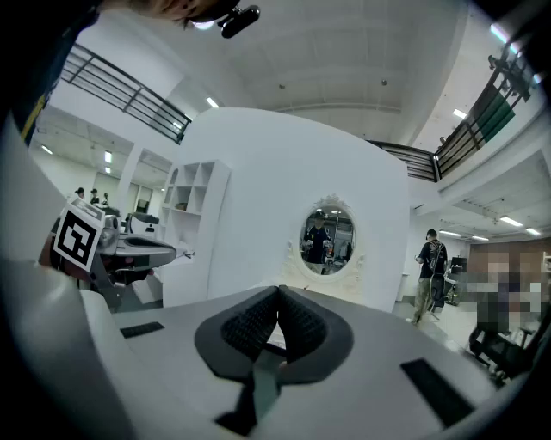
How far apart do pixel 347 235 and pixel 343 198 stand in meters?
0.31

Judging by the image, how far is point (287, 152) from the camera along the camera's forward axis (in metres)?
1.32

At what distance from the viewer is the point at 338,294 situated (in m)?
0.87

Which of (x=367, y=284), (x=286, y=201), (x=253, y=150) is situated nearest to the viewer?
(x=367, y=284)

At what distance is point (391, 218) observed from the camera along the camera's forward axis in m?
0.90

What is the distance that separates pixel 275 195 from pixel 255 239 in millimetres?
492

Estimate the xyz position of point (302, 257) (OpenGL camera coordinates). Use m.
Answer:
(0.205, -0.307, -1.098)

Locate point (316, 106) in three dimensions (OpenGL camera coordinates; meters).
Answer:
(1.220, 3.756, -3.343)

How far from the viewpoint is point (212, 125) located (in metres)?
1.95

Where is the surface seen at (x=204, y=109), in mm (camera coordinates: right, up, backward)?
(-2052, 3114, -2640)

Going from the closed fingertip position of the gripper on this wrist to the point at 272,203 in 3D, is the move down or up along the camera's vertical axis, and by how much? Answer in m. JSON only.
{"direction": "up", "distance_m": 0.242}

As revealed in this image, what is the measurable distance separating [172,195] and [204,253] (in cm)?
95.7

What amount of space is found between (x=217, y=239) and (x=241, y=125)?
170.0 cm

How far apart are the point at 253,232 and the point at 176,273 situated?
2.904 ft

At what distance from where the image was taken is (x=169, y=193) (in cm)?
160.6

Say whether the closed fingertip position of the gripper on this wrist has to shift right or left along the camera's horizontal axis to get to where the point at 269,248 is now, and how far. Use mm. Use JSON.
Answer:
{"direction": "left", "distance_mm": 88}

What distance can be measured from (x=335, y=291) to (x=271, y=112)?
2.25m

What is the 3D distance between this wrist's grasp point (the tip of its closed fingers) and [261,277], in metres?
1.25

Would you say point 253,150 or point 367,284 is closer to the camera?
point 367,284

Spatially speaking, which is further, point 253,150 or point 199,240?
point 253,150

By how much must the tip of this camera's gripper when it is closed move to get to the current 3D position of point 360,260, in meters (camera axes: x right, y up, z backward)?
(0.651, -0.255, -0.808)

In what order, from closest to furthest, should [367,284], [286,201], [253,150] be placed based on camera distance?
[367,284] → [286,201] → [253,150]

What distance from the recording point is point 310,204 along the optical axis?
45.27 inches

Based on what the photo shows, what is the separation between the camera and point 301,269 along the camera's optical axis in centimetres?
107.5

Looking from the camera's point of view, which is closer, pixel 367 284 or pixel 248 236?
pixel 367 284

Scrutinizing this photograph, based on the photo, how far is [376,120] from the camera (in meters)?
2.79

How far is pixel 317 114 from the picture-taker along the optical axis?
3.38 metres
